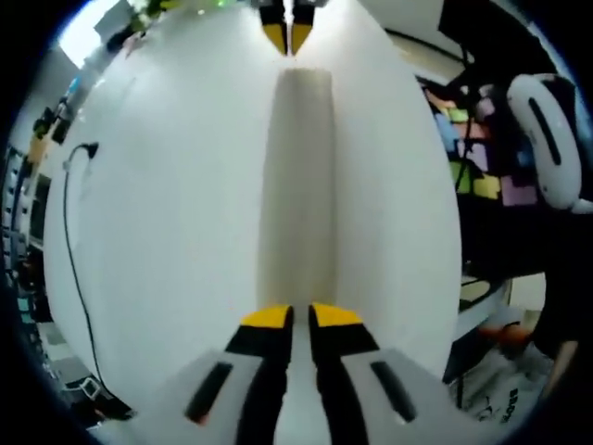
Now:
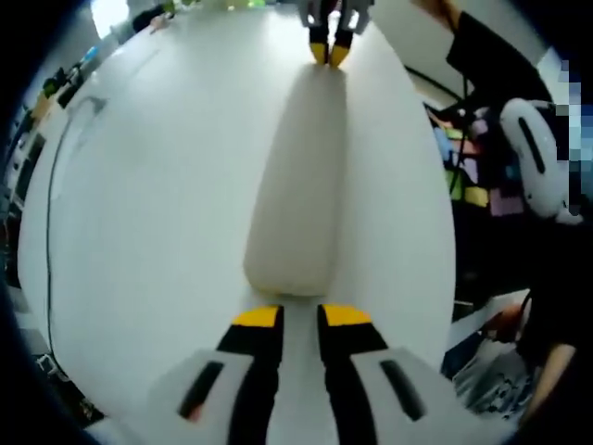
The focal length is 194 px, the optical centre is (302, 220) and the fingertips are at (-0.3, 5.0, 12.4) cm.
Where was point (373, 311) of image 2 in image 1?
[377, 316]
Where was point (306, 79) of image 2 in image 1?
[289, 78]
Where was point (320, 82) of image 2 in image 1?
[303, 80]
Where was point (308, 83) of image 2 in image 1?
[292, 83]
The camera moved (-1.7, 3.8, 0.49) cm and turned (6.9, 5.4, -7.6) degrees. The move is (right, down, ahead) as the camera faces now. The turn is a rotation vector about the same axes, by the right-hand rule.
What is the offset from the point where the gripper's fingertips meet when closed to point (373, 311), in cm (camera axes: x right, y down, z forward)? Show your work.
Same point in image 1: (377, 316)
Lens distortion: too large to triangulate
Estimated depth: about 13.7 cm
Right of the camera: about 5.7 cm
Down from the camera: about 7.4 cm
From the fingertips = (right, down, depth) - fingertips = (5.7, 7.4, 13.7) - (-0.3, 5.0, 12.4) = (6.0, 2.4, 1.3) cm
Between the fingers? no
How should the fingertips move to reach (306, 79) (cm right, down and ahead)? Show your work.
Same point in image 1: (289, 78)
Lens distortion: too large to triangulate
Estimated depth: about 16.2 cm
Right of the camera: about 0.3 cm
Down from the camera: about -14.5 cm
From the fingertips = (right, down, depth) - fingertips = (0.3, -14.5, 16.2) - (-0.3, 5.0, 12.4) = (0.6, -19.5, 3.8) cm
Between the fingers? no
